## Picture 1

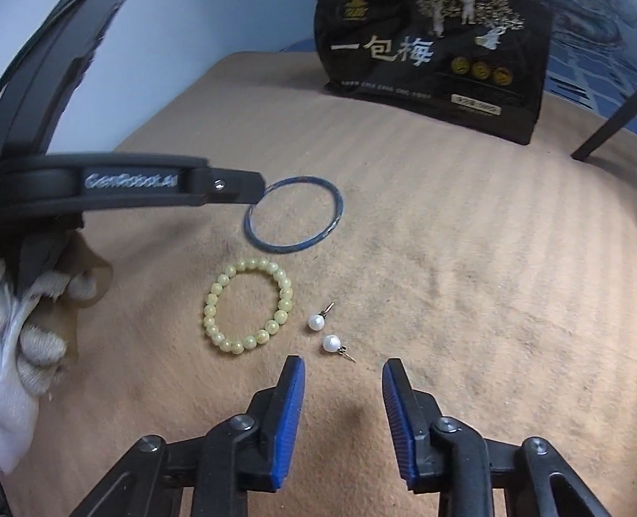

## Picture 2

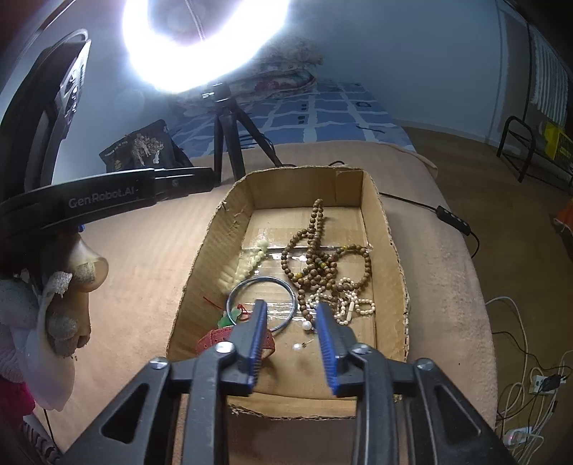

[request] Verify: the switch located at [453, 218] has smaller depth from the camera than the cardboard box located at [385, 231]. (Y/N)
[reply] N
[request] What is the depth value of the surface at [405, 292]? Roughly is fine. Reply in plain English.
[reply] 15 cm, roughly.
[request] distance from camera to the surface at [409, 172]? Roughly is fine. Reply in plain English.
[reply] Looks like 35 cm.
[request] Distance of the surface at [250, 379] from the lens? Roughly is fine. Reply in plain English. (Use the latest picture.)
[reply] Approximately 7 cm.
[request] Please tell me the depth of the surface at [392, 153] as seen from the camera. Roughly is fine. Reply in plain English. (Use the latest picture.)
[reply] It's 40 cm away.
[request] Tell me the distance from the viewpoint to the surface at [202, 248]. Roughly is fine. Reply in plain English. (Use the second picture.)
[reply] 21 cm.
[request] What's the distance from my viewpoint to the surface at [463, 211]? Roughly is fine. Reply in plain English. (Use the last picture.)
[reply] Estimated at 72 cm.
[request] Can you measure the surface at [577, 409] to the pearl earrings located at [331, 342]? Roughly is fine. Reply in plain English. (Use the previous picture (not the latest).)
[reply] About 13 cm.
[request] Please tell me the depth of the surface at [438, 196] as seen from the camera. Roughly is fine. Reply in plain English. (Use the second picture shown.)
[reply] Its depth is about 30 cm.
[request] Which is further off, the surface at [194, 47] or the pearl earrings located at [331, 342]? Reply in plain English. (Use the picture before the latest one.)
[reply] The surface at [194, 47] is the more distant one.
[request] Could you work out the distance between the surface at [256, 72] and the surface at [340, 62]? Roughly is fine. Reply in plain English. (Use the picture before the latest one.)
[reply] My estimate is 20 cm.
